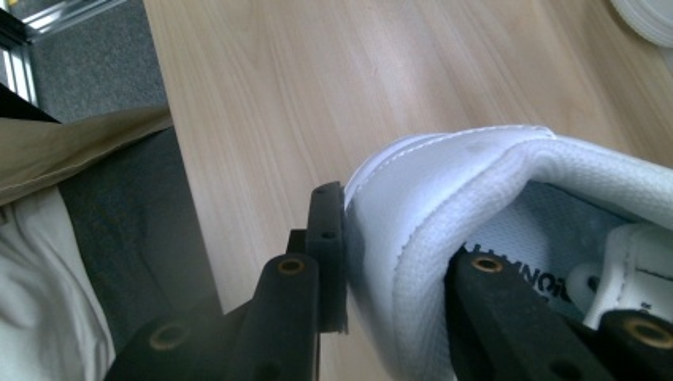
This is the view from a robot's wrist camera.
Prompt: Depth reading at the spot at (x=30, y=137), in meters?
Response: 0.294 meters

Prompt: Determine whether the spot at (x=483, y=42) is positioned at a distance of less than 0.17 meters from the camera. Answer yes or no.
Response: No

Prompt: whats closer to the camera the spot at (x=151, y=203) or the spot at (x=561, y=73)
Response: The spot at (x=561, y=73)

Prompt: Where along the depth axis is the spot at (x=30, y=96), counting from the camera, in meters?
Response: 1.037 meters

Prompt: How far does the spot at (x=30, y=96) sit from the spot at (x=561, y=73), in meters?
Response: 1.361 meters

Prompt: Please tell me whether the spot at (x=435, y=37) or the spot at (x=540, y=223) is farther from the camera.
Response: The spot at (x=435, y=37)

